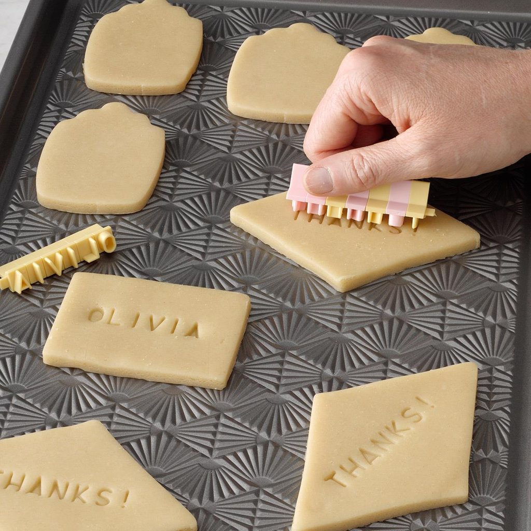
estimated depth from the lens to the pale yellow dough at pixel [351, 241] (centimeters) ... 63
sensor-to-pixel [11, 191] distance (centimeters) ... 66
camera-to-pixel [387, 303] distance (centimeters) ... 61
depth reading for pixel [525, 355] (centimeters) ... 60
